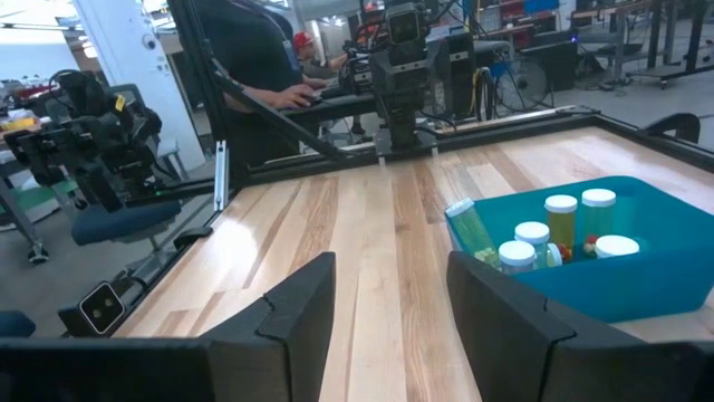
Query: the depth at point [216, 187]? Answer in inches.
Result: 28.3 in.
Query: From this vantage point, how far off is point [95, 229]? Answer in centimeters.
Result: 155.0 cm.
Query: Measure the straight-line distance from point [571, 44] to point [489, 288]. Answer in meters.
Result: 4.890 m.
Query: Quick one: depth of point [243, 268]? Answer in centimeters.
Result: 47.3 cm.
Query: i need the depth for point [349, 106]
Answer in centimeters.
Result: 110.9 cm.
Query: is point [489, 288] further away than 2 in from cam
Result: Yes.
